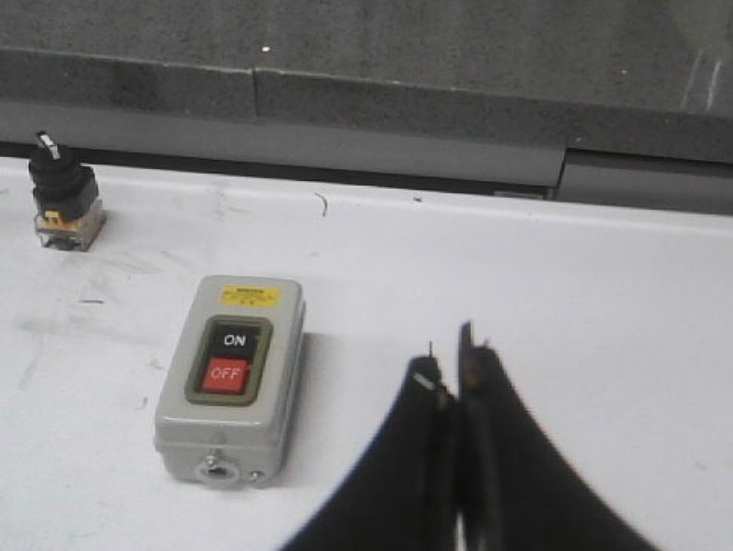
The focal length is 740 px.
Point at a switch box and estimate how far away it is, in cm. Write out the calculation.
Pixel: (223, 409)
Edges: (211, 485), (245, 276)
Span in pixels = sqrt((245 - 211)^2 + (485 - 276)^2) = 212 px
Real span ≈ 10.6 cm
Distance = focal length * real span / span in pixels = 740 * 10.6 / 212 = 37.0 cm
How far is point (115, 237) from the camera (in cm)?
49.3
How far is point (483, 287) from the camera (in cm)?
49.3
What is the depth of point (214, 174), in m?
0.56
